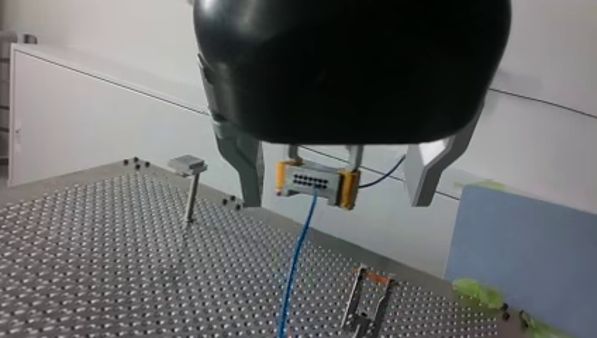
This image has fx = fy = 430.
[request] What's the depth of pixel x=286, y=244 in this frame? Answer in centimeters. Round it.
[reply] About 73 cm.
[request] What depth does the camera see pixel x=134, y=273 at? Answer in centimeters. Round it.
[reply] About 55 cm.
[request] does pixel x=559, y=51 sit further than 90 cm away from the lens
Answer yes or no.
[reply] Yes.
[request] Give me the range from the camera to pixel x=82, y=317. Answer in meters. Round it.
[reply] About 0.46 m.
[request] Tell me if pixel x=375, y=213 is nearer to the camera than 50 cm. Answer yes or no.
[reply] No.
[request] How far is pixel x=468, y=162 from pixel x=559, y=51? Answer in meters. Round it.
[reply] About 0.39 m.
